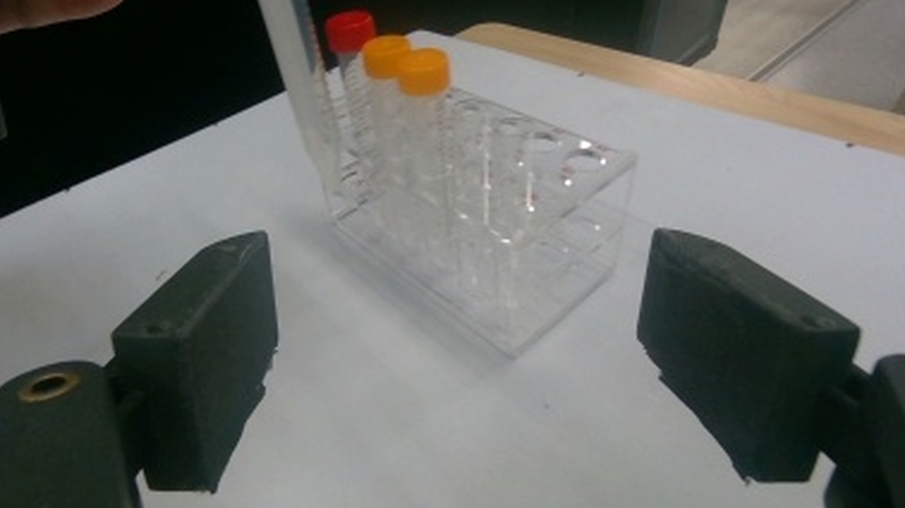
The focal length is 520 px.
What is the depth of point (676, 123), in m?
0.38
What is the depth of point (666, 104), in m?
0.40
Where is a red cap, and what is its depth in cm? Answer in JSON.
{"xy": [348, 25], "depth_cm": 22.3}
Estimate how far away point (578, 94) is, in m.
0.42
